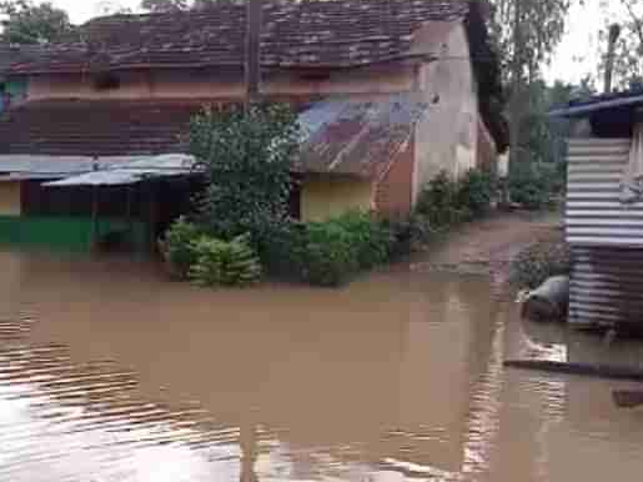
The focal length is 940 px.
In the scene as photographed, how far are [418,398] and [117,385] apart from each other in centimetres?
256

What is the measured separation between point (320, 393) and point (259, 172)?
7.43 m

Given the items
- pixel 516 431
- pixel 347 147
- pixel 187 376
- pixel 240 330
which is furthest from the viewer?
pixel 347 147

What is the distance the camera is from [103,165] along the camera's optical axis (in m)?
17.1

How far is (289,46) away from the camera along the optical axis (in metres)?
20.1

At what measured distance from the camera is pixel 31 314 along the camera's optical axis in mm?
11442

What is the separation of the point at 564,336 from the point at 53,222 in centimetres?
1215

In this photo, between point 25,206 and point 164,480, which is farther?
point 25,206

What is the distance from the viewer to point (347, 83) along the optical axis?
1949 centimetres

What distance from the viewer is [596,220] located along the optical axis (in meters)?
9.63

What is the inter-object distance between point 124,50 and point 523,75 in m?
13.6

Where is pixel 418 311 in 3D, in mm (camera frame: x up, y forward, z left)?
(-924, 12384, -1272)

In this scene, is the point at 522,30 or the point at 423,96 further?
the point at 522,30

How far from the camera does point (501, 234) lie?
61.5 feet

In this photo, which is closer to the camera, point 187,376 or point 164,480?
point 164,480

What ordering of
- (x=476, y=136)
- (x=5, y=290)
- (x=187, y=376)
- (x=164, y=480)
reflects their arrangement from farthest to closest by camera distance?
(x=476, y=136) → (x=5, y=290) → (x=187, y=376) → (x=164, y=480)

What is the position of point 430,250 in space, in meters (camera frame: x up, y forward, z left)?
(-0.17, 17.29, -1.98)

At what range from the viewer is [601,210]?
9.60 m

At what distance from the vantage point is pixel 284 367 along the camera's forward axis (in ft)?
29.0

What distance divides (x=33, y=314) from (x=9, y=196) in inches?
357

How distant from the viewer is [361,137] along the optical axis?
17.2 m

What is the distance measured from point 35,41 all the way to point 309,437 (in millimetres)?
27792

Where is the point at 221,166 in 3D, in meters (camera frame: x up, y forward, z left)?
(1.18, 14.85, 1.59)
